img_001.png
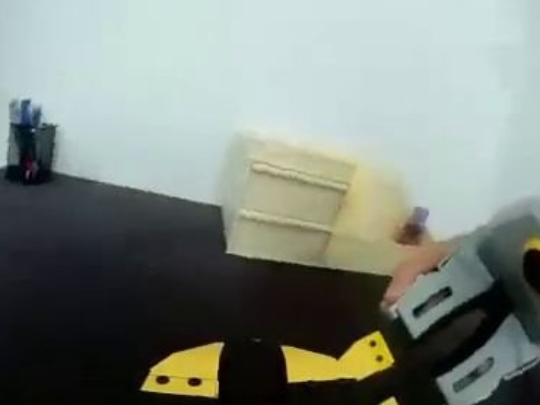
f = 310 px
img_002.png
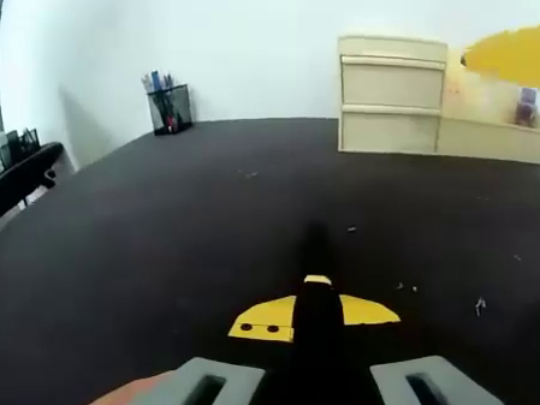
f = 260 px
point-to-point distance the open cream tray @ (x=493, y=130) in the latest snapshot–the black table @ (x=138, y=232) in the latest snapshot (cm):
42.0
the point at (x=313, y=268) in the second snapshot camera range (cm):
14.7
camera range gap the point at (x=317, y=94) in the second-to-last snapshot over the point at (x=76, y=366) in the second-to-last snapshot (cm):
41.4
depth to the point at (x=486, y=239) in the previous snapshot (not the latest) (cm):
13.3
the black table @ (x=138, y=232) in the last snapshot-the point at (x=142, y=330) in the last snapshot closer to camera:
point at (x=142, y=330) in the last snapshot
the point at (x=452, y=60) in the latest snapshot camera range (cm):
28.8
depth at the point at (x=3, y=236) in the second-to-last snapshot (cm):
24.3
